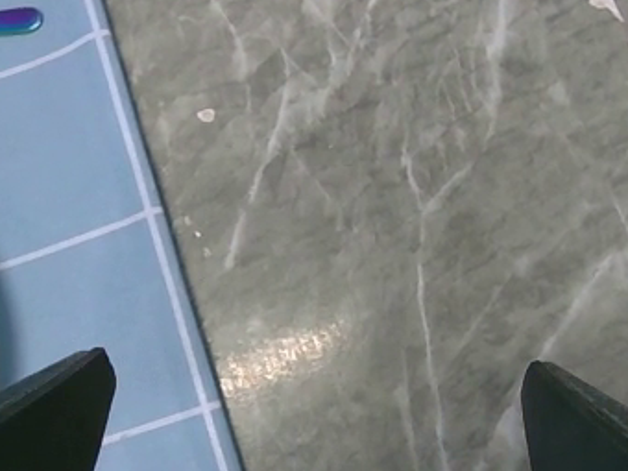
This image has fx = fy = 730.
Could you estimate how far the point at (228,117) is from the camera? No need to be exact. -> 312 mm
Camera distance of the point at (252,381)? No need to be exact. -> 288 mm
Between the point at (449,270) and the point at (481,324), what's the distance? No need to be exact. -> 25 mm
what is distance of the point at (198,457) to the camera
No need to be exact. -> 279 mm
How far away from the viewer does the point at (577,135) sit? No need to be exact. -> 300 mm
